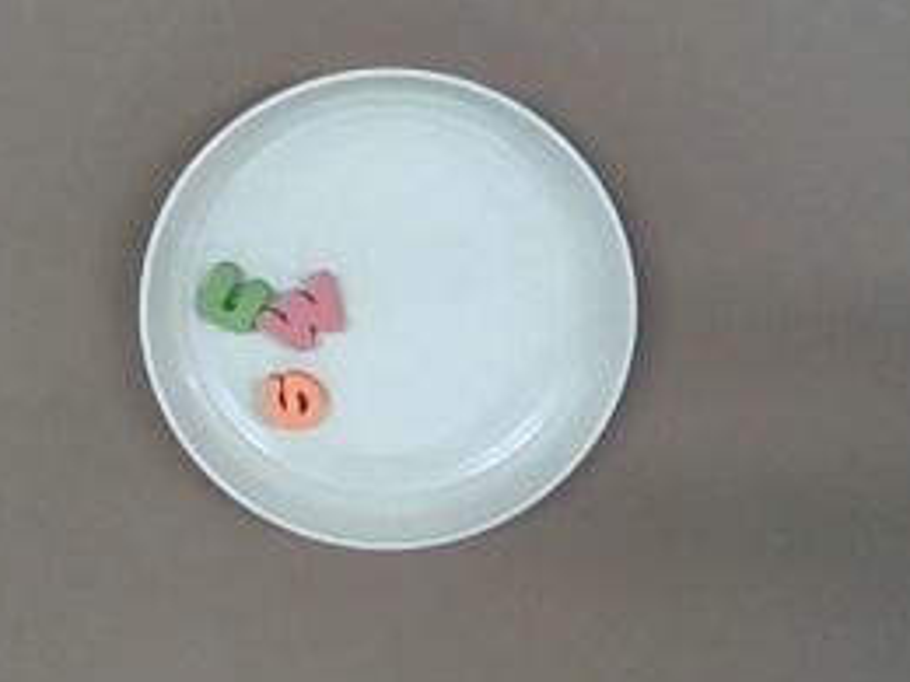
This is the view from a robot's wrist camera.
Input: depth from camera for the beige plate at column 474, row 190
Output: 21.7 inches
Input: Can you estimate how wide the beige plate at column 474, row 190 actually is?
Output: 7.9 inches
